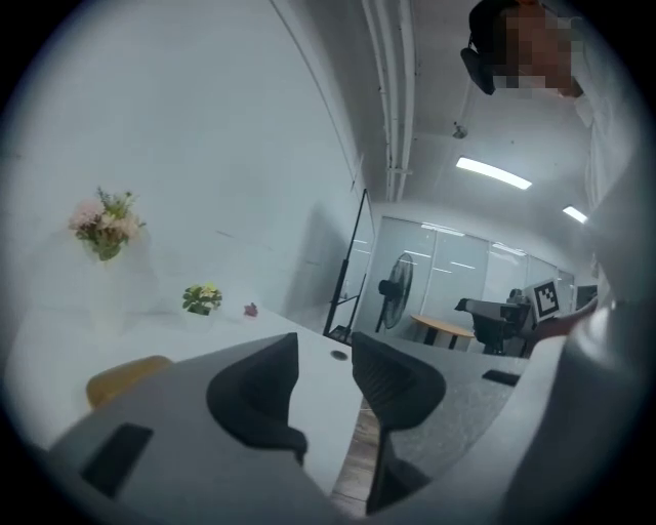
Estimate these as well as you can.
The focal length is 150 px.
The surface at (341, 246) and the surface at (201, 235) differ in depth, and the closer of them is the surface at (201, 235).
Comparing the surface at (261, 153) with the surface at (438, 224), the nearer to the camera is the surface at (261, 153).
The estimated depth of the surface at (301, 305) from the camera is 123.7 centimetres.
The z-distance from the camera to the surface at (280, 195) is 76.7 centimetres.
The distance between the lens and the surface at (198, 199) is 40.5 centimetres.
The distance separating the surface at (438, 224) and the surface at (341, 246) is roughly 243.8 centimetres.
